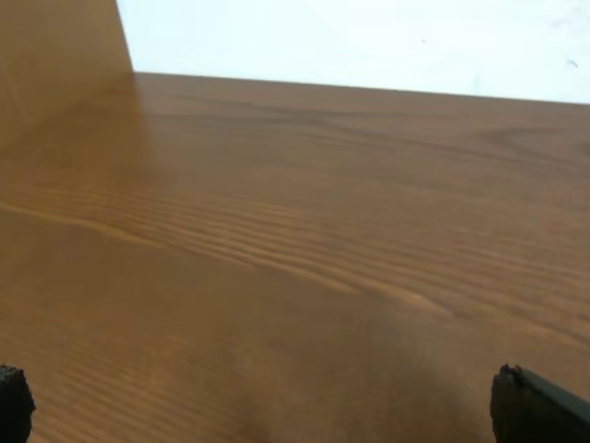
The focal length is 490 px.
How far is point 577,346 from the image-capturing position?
0.30 m

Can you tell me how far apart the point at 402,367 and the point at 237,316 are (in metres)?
0.11

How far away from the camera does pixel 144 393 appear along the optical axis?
0.28 metres

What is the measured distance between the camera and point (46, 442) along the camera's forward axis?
26.1cm

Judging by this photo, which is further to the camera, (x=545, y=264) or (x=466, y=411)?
(x=545, y=264)

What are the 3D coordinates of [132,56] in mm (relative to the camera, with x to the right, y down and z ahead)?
(-245, -248, 722)

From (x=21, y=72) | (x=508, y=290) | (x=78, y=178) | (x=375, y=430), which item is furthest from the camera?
(x=21, y=72)

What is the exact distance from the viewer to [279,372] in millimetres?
292

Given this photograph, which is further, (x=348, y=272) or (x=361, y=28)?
(x=361, y=28)

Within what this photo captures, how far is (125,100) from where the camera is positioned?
66.0 centimetres

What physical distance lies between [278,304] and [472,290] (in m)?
0.13

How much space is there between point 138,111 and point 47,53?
0.13m

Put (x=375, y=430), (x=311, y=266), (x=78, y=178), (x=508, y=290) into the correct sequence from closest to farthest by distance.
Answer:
1. (x=375, y=430)
2. (x=508, y=290)
3. (x=311, y=266)
4. (x=78, y=178)

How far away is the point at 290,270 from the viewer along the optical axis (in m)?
0.36

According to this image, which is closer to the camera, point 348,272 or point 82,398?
point 82,398

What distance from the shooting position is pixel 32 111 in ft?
1.94

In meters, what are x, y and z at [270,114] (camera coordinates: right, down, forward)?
(-0.030, -0.128, 0.588)

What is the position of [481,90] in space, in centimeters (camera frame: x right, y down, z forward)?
(21.1, -14.9, 57.8)

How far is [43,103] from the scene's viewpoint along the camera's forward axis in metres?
0.60

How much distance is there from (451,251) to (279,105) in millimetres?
317

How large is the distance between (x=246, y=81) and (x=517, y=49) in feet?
1.10

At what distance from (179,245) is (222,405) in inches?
6.19

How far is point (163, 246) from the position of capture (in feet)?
1.30
